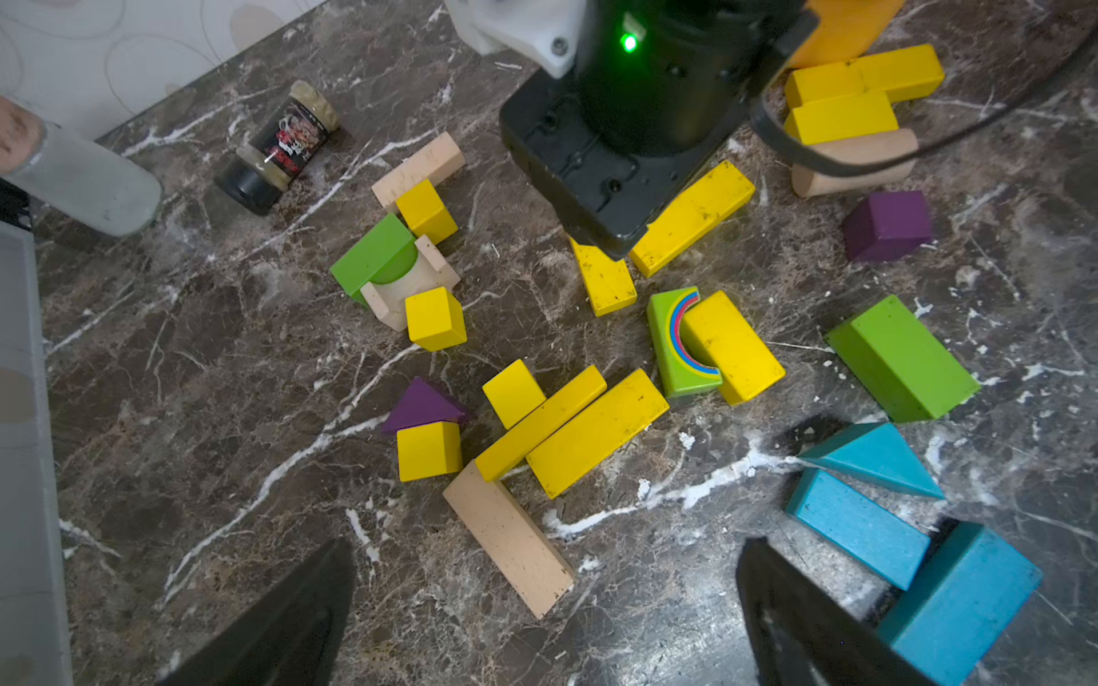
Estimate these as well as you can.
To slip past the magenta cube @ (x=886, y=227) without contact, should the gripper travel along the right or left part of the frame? left
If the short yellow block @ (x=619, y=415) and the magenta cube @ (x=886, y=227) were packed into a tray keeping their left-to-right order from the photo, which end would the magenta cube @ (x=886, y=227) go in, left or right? right
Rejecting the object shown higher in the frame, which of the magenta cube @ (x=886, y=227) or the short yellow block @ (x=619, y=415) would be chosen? the short yellow block
